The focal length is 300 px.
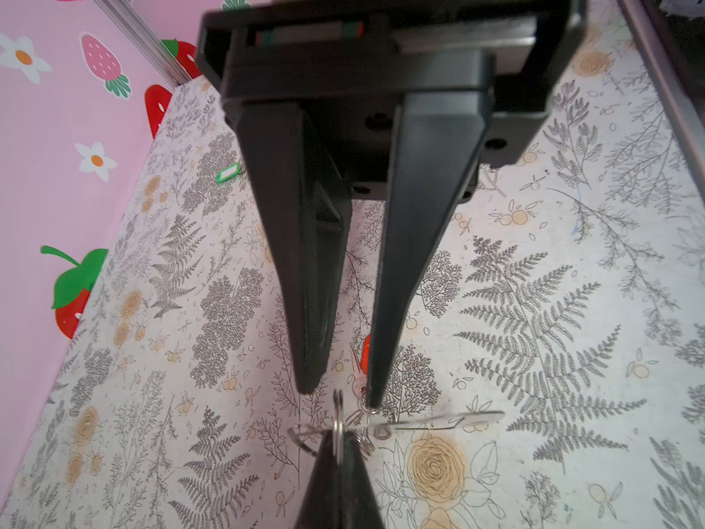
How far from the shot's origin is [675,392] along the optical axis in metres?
0.180

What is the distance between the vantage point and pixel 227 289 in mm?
346

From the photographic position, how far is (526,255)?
241 millimetres

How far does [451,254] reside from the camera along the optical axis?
0.264 meters

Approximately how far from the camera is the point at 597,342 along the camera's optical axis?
0.664ft

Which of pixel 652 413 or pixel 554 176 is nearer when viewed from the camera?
pixel 652 413

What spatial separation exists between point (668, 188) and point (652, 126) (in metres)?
0.056

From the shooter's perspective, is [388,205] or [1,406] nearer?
[388,205]

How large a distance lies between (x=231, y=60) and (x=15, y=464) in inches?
23.86

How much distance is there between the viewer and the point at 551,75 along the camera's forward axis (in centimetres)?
7.8

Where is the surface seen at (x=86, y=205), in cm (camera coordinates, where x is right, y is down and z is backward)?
(-46.0, -9.5, -49.6)

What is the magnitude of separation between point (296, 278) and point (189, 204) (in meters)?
0.441

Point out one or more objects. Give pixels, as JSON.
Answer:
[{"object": "red-orange key", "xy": [365, 353]}]

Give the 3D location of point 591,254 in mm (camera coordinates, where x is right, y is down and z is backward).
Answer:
(176, -6, -225)

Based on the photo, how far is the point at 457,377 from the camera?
0.223m

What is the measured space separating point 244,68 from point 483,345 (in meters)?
0.221

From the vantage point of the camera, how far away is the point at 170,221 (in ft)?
1.473

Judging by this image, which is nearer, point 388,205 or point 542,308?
point 388,205
